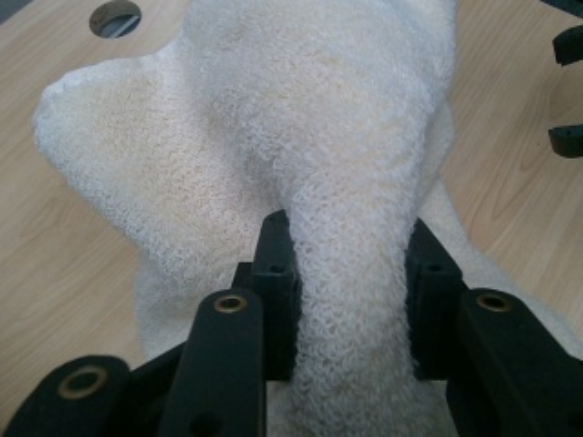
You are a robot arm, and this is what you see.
Q: Find the distance between the spot at [266, 252] and the camera.
A: It's roughly 8.3 centimetres from the lens.
Q: Check whether the distance from the camera to the spot at [403, 46] is below 7 centimetres. Reply YES or NO.
A: NO
Q: how far is the spot at [108, 308] from the spot at [252, 70] in real life
A: They're about 23.1 centimetres apart.
Q: Estimate depth: the spot at [252, 70].
A: Close to 9.8 centimetres.
Q: Find the distance between the spot at [383, 379] and the camera.
A: Depth: 7.5 centimetres.
Q: Estimate the distance that separates the spot at [405, 179] and the spot at [383, 379].
A: approx 4.1 centimetres
Q: what depth is the spot at [405, 179] at
A: Maybe 8.5 centimetres.
